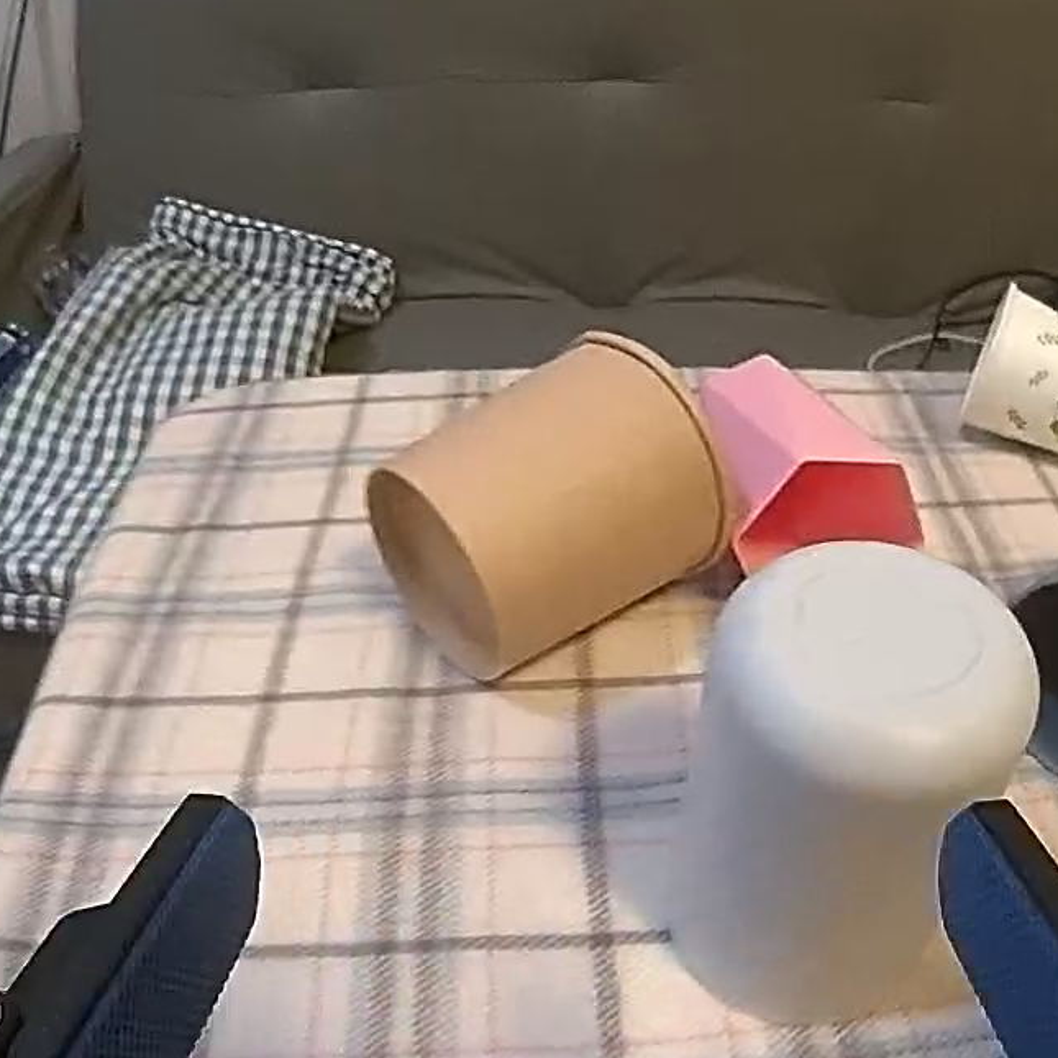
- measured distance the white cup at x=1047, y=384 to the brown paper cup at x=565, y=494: 244mm
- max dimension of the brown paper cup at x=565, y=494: 111mm
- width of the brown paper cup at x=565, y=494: 75mm
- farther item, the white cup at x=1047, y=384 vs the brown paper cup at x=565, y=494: The white cup
